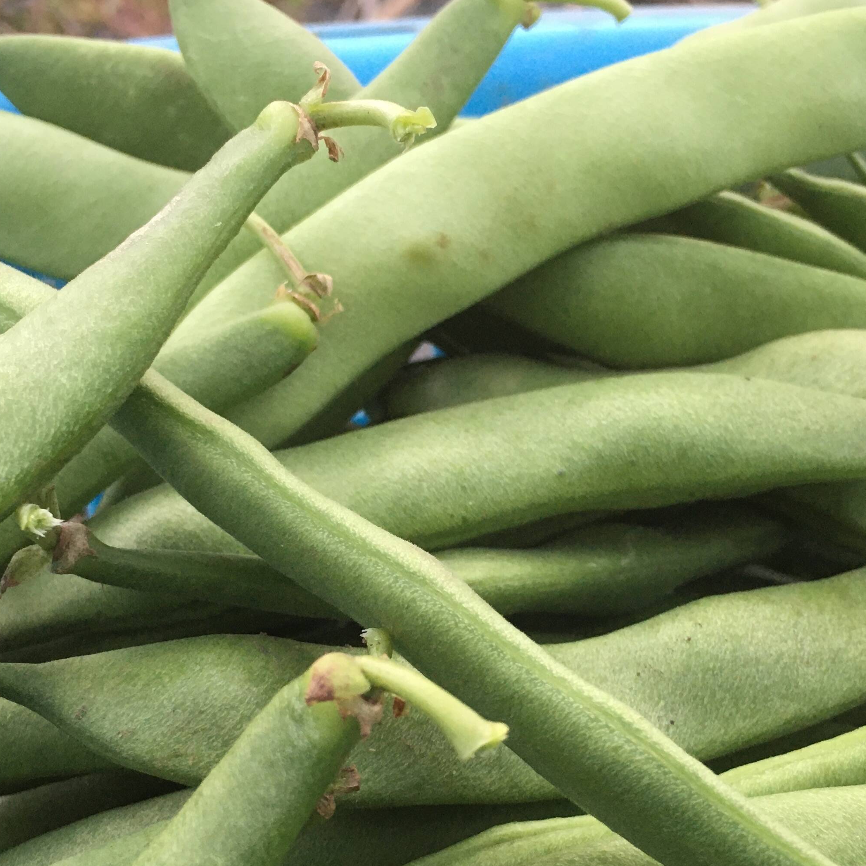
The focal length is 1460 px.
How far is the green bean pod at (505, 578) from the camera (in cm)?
17.5
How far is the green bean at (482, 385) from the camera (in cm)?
20.0
